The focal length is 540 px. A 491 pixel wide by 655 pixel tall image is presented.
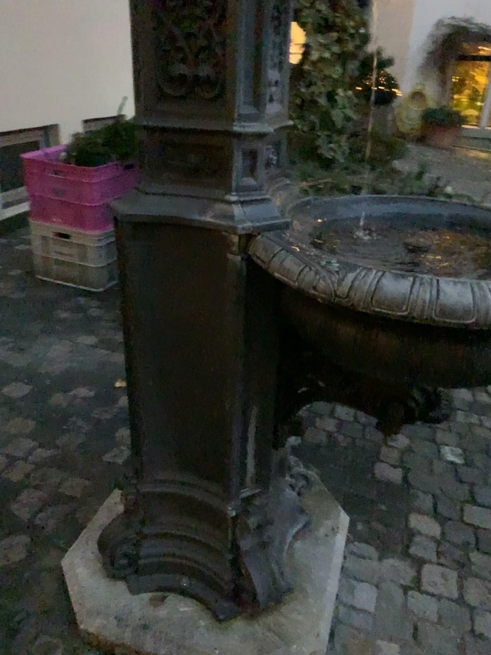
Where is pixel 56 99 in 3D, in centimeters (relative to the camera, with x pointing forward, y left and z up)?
(425, 148, 174)

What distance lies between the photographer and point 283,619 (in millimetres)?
1285

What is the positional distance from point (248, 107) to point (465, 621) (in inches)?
55.2

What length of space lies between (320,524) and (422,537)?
39 centimetres

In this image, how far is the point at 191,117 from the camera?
96 centimetres

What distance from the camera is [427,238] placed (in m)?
1.12

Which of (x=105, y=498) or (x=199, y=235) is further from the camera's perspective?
(x=105, y=498)

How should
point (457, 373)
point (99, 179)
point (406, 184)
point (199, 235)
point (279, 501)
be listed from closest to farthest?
point (457, 373) → point (199, 235) → point (279, 501) → point (406, 184) → point (99, 179)

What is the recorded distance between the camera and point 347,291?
792mm

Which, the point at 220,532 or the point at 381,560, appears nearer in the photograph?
the point at 220,532

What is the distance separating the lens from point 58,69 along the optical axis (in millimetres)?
4215

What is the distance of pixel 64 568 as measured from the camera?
55.0 inches

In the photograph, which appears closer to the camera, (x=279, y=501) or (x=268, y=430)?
(x=268, y=430)

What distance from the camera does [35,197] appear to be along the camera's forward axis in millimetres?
3031

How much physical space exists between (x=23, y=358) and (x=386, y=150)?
6.63 feet

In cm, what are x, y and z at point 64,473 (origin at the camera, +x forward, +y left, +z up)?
(181, 60, -51)

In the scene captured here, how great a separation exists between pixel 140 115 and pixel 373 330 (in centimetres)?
57

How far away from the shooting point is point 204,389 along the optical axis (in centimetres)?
115

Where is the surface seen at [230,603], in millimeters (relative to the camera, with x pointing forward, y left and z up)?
(1303, 35, -684)

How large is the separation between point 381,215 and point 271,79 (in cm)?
39

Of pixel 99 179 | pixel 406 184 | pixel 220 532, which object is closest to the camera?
pixel 220 532

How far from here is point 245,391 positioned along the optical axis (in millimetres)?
1118

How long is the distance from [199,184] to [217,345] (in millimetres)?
316
